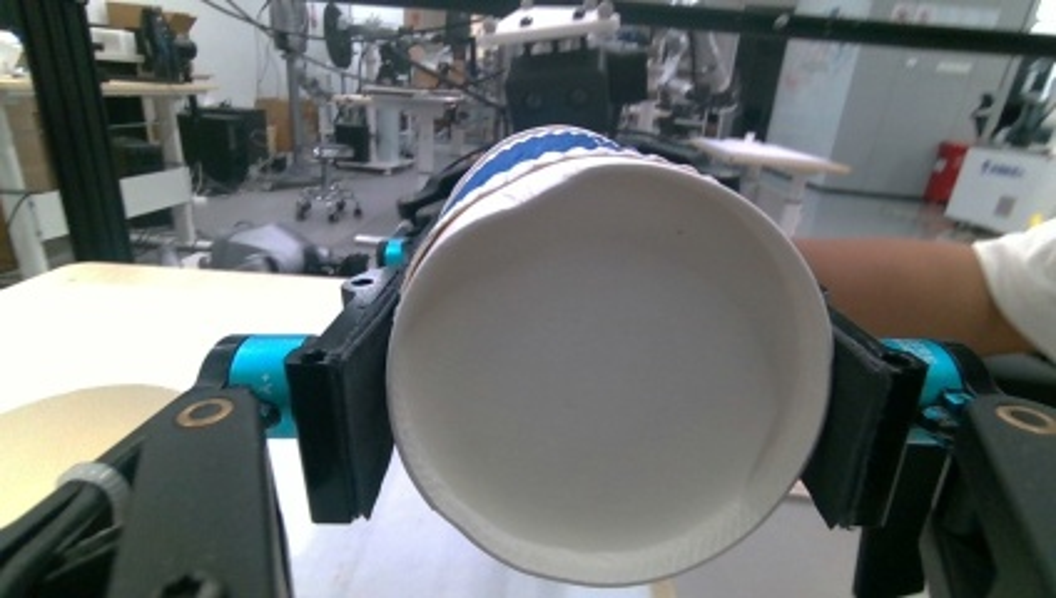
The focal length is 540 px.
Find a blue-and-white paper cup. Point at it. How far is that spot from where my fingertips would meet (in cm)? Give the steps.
Where the fingertips would meet: pixel (574, 333), depth ≈ 11.4 cm
Blue-and-white paper cup: pixel (611, 347), depth ≈ 7.4 cm
Ahead = object depth - fingertip depth = 7.4 - 11.4 = -4.0 cm
Right of the fingertips ≈ 0.2 cm
Down from the fingertips ≈ -0.1 cm
Total distance = √(ahead² + right² + down²) = √((-4.0)² + 0.2² + (-0.1)²) = 4.0 cm
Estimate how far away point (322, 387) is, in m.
0.071
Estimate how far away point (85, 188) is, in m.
1.118
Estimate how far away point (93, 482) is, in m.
0.061
